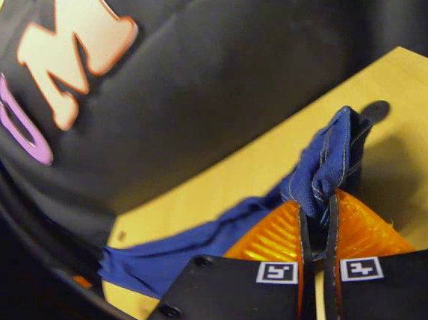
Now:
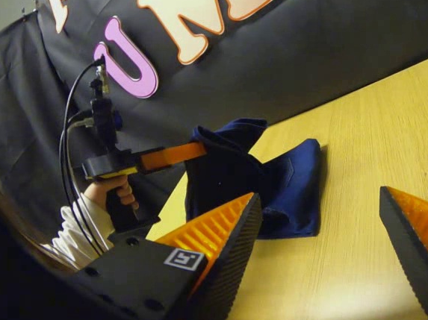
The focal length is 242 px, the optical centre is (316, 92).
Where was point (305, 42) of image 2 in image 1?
[174, 91]
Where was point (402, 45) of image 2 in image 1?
[293, 76]
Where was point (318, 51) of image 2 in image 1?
[191, 99]
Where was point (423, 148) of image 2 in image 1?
hidden
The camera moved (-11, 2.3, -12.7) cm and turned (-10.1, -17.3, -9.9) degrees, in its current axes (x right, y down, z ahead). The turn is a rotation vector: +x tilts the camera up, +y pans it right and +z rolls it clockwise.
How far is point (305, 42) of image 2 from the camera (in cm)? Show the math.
In image 1: (174, 91)
Lens distortion: too large to triangulate
Depth by eye: about 61.6 cm
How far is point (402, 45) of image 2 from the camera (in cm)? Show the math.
In image 1: (293, 76)
Lens distortion: too large to triangulate
Depth by eye: about 59.7 cm
